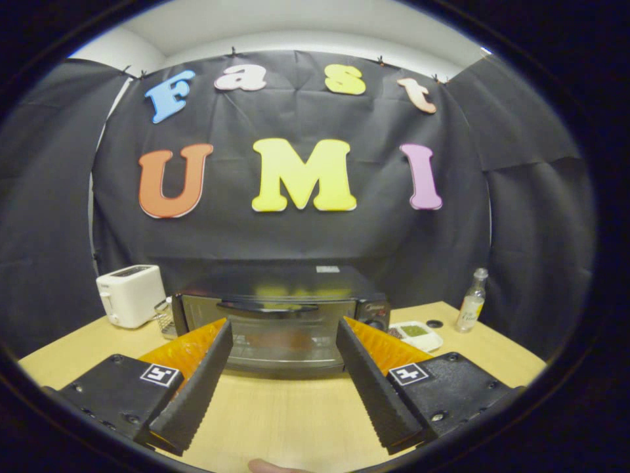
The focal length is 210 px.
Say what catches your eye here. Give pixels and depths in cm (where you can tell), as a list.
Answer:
- black toaster oven [280,309]: 27.4 cm
- white toaster [129,294]: 37.9 cm
- clear bottle [471,301]
- wooden counter [280,414]

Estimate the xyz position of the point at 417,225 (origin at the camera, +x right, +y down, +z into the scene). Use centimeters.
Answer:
(37.9, -5.1, 73.2)

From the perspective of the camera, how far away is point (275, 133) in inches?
27.52

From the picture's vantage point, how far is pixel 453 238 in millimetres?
759

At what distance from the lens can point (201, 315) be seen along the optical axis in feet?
0.904

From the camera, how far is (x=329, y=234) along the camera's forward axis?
0.699 m

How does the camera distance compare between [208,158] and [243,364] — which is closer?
[243,364]

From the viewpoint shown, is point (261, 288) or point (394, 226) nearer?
point (261, 288)

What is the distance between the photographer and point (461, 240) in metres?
0.761

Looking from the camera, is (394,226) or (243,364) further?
(394,226)

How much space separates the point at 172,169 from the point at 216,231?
0.332 metres

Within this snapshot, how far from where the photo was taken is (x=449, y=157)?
2.505 ft

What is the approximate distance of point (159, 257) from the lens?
62.0 cm

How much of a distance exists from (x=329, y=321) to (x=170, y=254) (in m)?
0.625

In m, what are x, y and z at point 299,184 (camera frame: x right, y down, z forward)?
(-0.048, -0.197, 0.696)

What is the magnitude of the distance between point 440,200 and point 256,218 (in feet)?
2.280

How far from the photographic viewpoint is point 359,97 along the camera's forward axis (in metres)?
0.743

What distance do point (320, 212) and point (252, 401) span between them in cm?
62.0
